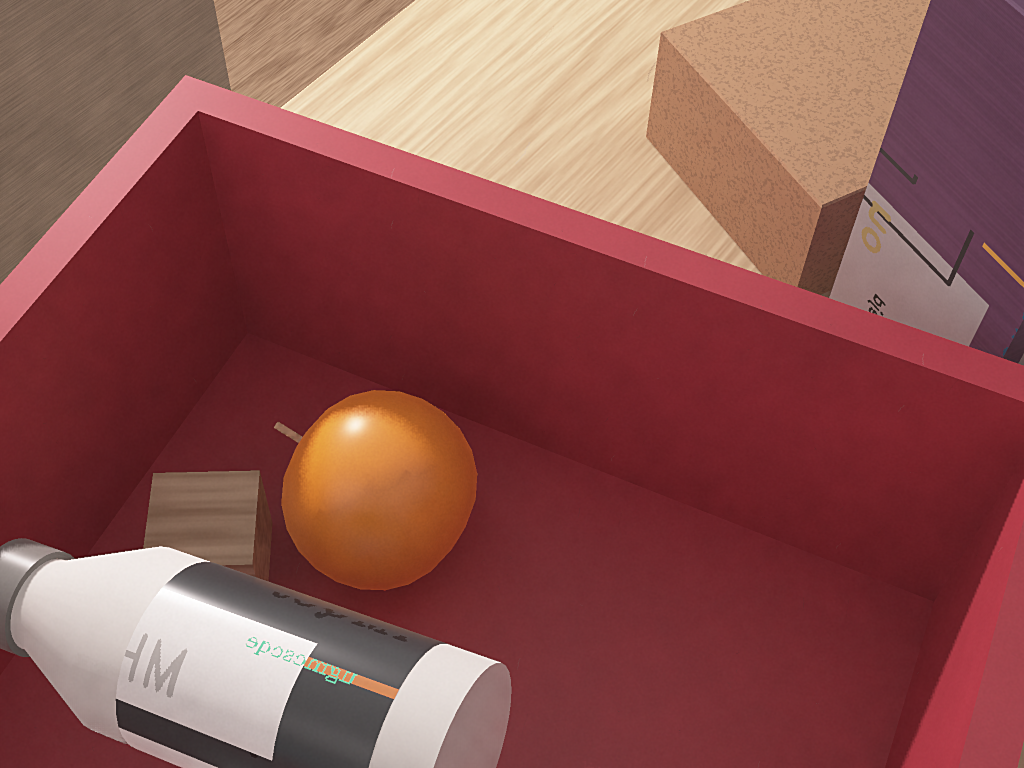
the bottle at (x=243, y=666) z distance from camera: 0.32 m.
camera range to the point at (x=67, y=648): 0.34 m.
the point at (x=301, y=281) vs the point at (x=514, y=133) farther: The point at (x=514, y=133).
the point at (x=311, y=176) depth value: 0.43 m.
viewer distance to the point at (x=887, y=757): 0.43 m.
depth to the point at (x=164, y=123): 0.43 m.
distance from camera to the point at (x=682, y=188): 0.58 m.
